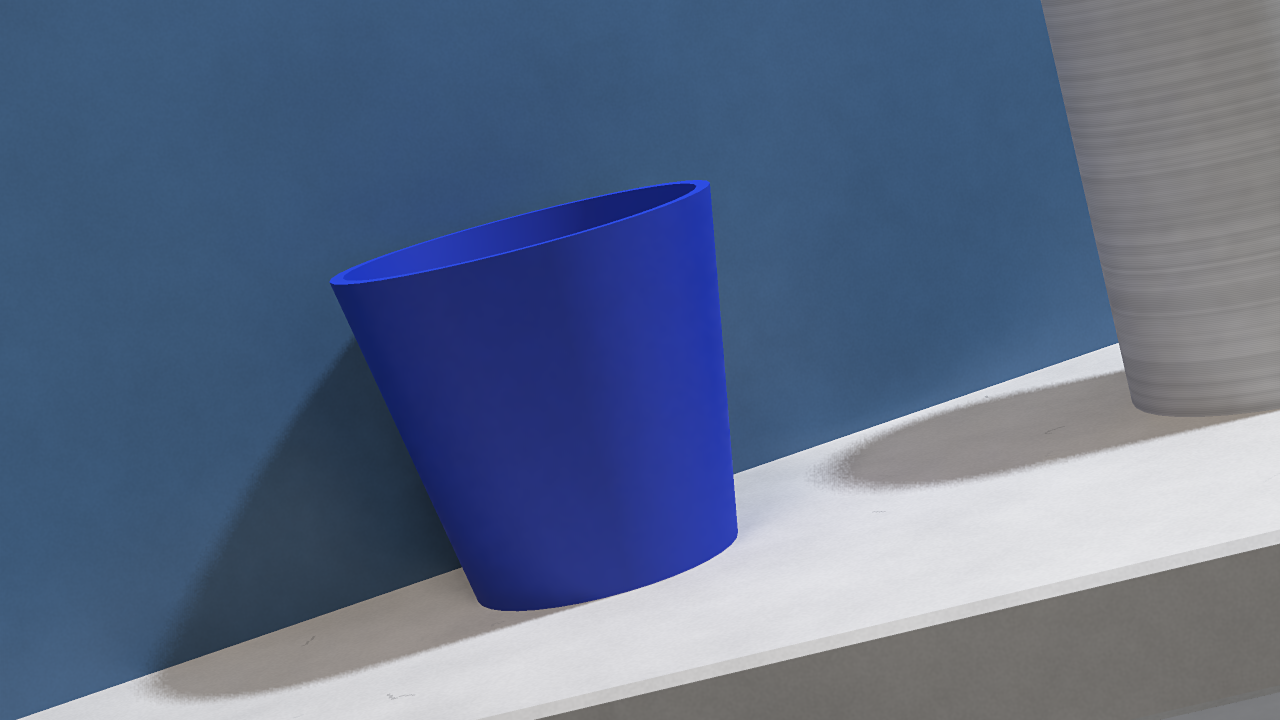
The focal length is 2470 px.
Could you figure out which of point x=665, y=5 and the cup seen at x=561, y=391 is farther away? That would be point x=665, y=5.
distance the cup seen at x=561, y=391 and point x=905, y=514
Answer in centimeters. Around 8.1 cm, point to point.
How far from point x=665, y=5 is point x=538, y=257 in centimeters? Straight line: 12.4 cm.
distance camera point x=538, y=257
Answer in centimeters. That's 50.3 cm.
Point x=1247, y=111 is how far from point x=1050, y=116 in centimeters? Looks like 12.2 cm.
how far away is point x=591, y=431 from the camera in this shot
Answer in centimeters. Around 51.5 cm.
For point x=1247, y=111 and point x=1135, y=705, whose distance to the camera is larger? Farther: point x=1247, y=111
